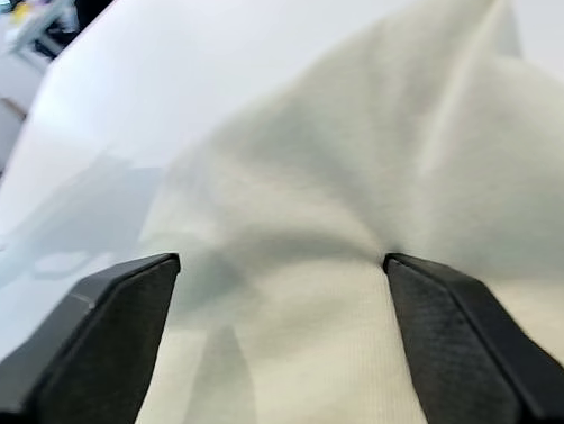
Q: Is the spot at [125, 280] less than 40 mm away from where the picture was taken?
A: No
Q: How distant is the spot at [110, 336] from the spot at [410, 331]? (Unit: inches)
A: Best guess: 2.6 in.
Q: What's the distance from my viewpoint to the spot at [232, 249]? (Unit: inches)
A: I'd say 4.4 in.
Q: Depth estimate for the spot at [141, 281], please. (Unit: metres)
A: It's 0.079 m away.
